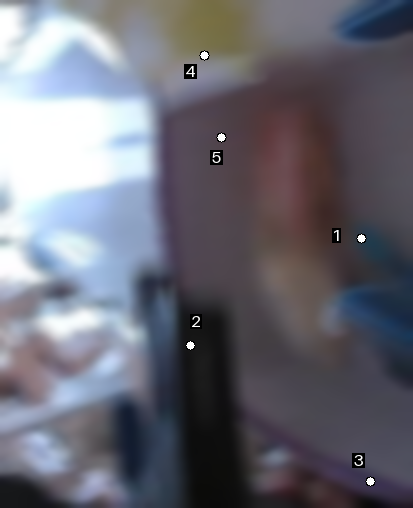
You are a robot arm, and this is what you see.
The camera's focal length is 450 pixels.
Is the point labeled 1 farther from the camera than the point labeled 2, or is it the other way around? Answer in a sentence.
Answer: When the point labeled 1 and the point labeled 2 are compared by camera distance, the farther is the point labeled 1.
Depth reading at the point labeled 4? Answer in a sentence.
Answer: From where the picture was taken, the point labeled 4 is about 24.0 centimeters away.
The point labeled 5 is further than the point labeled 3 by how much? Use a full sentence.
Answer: The distance from the camera to the point labeled 5 minus the distance to the point labeled 3 comes out to 10.6 centimeters.
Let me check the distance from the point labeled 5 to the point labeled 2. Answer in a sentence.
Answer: Measured point to point, the point labeled 5 and the point labeled 2 are 25.0 centimeters apart.
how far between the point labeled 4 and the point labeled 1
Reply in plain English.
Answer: Straight-line distance, the point labeled 4 to the point labeled 1: 17.5 centimeters.
